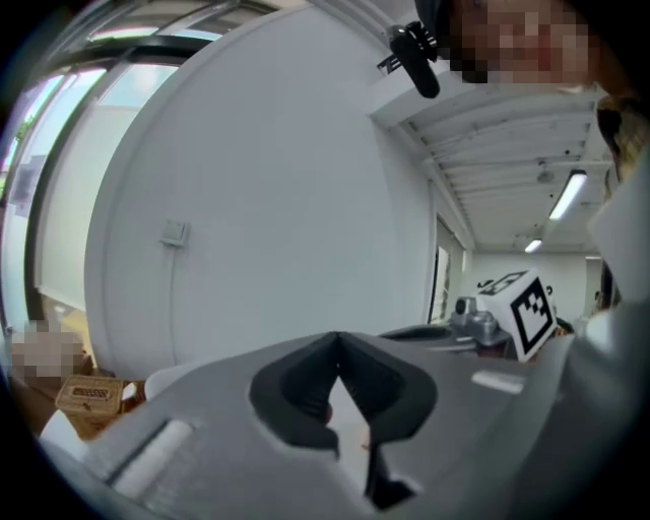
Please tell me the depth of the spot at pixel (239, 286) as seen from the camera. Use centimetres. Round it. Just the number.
53
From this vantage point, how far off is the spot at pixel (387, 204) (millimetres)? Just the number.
1033
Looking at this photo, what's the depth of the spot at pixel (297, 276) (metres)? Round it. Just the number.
0.66
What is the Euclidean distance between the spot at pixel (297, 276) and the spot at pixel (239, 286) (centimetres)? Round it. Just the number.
24
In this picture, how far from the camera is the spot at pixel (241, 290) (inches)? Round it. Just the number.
21
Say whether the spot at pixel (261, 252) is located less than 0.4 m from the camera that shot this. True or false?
False
